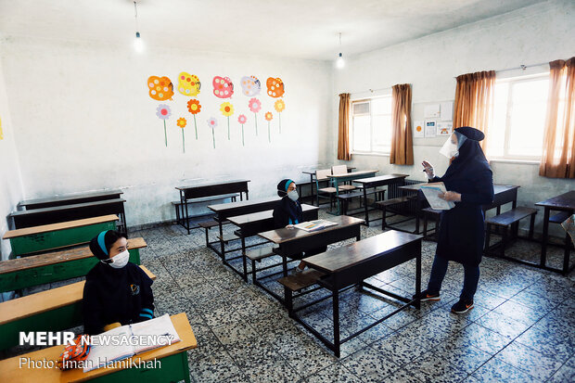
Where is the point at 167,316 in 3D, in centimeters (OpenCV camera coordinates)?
(-63, 65, 167)

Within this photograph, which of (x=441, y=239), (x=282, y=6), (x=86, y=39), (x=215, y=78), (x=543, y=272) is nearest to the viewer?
(x=441, y=239)

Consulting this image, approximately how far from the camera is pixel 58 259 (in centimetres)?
274

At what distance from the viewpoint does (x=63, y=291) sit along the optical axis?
2213mm

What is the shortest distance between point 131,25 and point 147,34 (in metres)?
0.47

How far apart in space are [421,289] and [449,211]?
3.26 ft

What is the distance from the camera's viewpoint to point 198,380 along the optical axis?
211 cm

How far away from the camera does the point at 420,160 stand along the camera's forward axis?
242 inches

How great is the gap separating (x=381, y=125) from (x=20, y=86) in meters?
6.50

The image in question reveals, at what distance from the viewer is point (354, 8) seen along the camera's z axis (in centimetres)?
436

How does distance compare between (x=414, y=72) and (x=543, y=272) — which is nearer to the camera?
(x=543, y=272)

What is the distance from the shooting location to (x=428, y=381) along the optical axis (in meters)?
2.02

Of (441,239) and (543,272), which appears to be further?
(543,272)

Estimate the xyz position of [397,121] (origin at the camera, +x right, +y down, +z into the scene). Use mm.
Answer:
(2182, -1400, 6352)

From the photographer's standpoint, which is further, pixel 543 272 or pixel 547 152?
pixel 547 152

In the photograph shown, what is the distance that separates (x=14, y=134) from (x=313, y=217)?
4.71 metres

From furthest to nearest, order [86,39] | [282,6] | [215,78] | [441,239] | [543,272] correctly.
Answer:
[215,78], [86,39], [282,6], [543,272], [441,239]

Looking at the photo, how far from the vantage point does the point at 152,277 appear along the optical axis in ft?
7.24

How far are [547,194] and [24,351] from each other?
20.6ft

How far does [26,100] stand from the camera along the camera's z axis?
492 centimetres

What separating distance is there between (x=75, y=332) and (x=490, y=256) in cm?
462

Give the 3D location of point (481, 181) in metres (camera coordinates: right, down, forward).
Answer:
(1.52, -0.08, 2.50)

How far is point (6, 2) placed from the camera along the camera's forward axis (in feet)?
12.0
